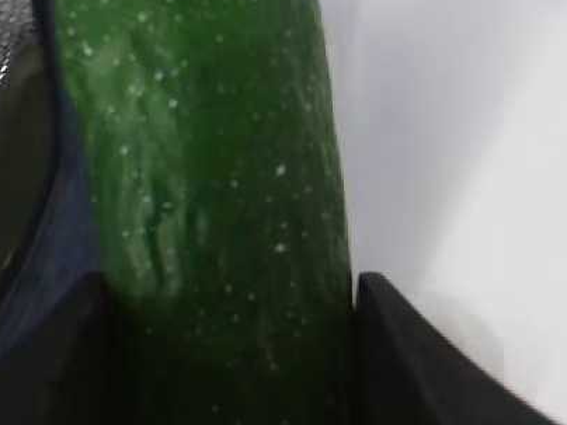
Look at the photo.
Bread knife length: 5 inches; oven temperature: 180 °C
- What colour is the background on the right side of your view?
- The background on the right is a pale greyish white.
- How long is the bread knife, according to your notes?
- The bread knife is 5 inches long.
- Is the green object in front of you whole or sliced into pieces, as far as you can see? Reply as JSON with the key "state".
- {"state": "whole"}
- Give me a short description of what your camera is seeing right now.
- A long green object with pale speckles, which looks like a cucumber, fills much of the view very close to the camera. Dark shapes that look like gripper fingers are on either side of it near the bottom. The right side of the background is a pale, blurry surface, and the left side is darker.
- camera to the cucumber @ x=208, y=146 distance pls
- 9.5 centimeters
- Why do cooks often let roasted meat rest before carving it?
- Resting lets the juices settle back through the meat, so less runs out when it is carved.
